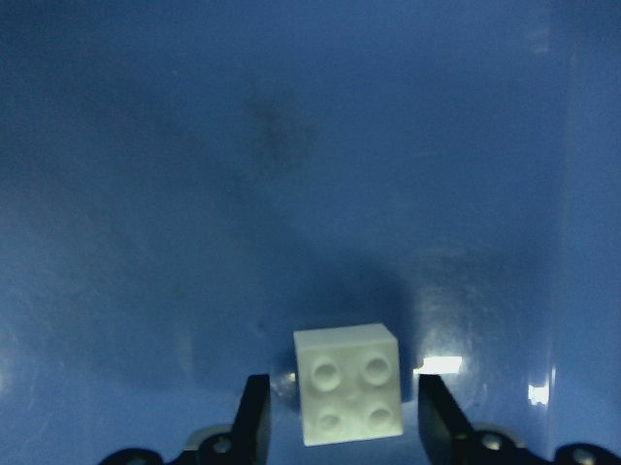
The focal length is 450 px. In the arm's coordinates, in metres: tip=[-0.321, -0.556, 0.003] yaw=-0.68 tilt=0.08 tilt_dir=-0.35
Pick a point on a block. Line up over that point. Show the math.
Block: pixel (347, 365)
Going straight down, the gripper lands at: (347, 395)
Error right in the picture ≈ -0.001 m
Error up in the picture ≈ 0.016 m
Picture right, in the arm's axes = (cos(yaw), sin(yaw)) = (cos(-0.68), sin(-0.68)) = (0.778, -0.629)
Picture up, in the arm's axes = (-sin(yaw), cos(yaw)) = (0.629, 0.778)
Move = error right × picture right + error up × picture up = -0.001 × (0.778, -0.629) + 0.016 × (0.629, 0.778) = (0.009, 0.013) m
Target = tip + move = (-0.321, -0.556) + (0.009, 0.013) = (-0.312, -0.543) m
Distance to move = √(0.009² + 0.013²) = 0.016 m
Lined up before the move (within 0.02 m)? 0.016 < 0.02, so yes
